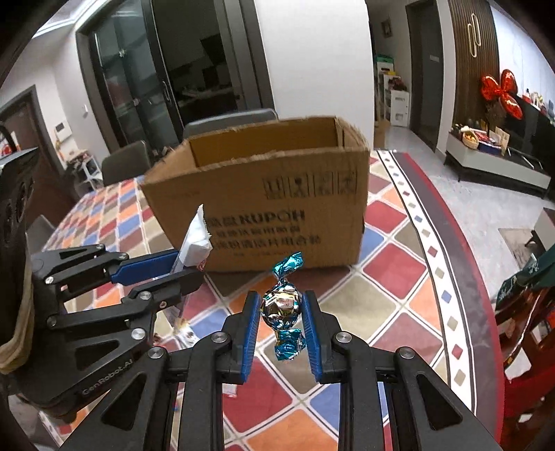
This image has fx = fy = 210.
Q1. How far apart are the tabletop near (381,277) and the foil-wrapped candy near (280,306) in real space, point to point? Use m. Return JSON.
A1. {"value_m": 0.184}

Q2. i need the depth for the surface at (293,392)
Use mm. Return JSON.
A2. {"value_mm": 169}

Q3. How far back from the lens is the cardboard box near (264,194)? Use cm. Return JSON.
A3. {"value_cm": 18.8}

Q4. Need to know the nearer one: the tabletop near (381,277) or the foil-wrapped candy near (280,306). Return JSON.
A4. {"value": "foil-wrapped candy"}

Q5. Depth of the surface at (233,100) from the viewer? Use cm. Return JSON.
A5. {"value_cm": 272.9}

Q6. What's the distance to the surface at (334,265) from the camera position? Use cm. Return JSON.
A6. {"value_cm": 26.7}

